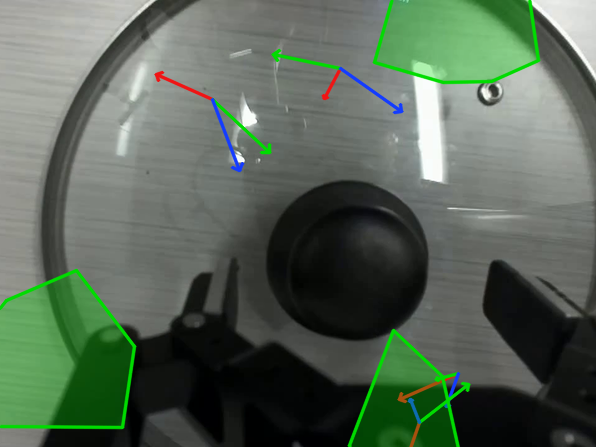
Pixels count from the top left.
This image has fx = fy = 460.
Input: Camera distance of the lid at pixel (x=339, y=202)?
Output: 0.151 m
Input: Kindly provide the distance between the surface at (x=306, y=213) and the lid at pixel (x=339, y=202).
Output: 0.011 m
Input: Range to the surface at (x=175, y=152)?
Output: 0.193 m
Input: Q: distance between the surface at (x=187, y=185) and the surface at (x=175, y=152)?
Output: 0.015 m
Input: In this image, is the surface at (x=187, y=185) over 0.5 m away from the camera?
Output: No
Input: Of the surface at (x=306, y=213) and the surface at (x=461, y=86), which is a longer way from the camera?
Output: The surface at (x=461, y=86)
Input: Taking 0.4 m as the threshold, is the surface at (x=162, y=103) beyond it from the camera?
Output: No
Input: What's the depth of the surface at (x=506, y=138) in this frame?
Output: 0.200 m
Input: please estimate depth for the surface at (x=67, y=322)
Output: 0.198 m
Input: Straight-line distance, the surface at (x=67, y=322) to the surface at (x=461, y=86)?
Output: 0.200 m
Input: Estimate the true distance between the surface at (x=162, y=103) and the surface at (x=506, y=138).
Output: 0.147 m
